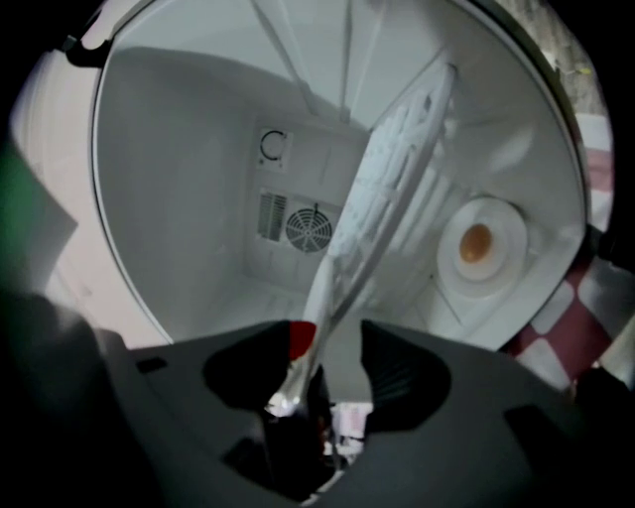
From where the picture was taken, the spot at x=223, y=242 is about 22.8 centimetres away.
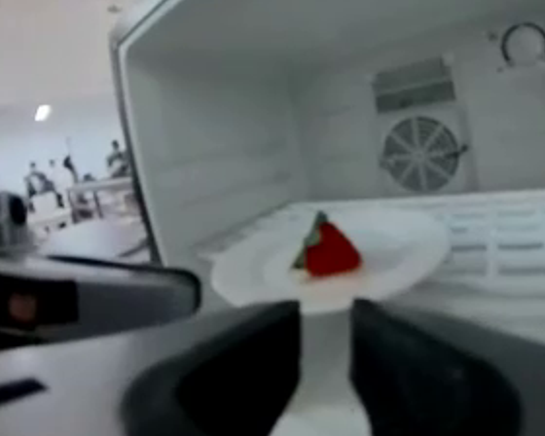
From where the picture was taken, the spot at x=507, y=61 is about 18.9 centimetres away.
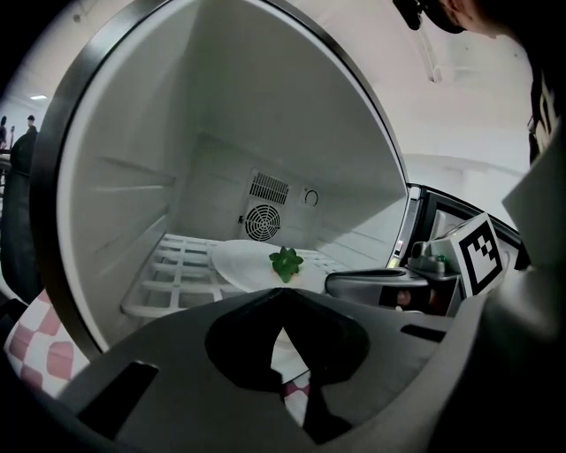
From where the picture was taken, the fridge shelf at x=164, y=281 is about 8.9 centimetres away.
